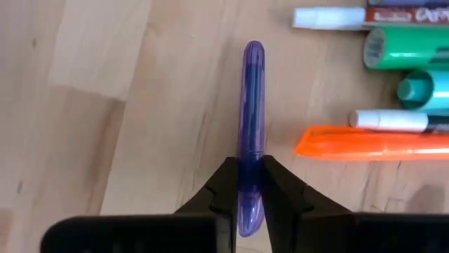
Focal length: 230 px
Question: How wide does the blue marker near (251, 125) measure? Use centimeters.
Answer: 1.0 centimeters

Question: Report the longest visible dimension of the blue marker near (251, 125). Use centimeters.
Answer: 7.9 centimeters

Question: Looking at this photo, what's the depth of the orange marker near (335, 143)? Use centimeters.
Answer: 8.9 centimeters

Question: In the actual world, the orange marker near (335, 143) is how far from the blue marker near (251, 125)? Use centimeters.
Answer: 3.4 centimeters

